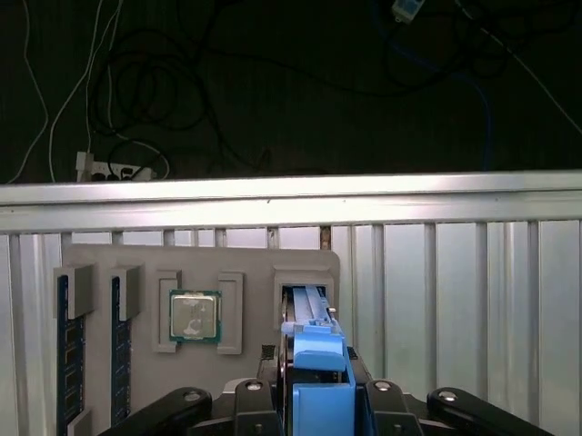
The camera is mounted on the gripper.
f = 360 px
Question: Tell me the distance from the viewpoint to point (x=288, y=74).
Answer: 1094 millimeters

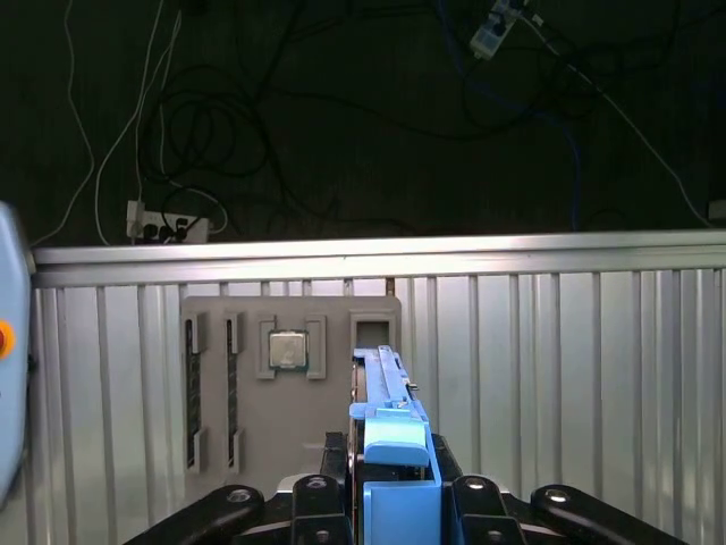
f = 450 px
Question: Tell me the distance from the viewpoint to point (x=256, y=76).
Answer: 1250 millimeters

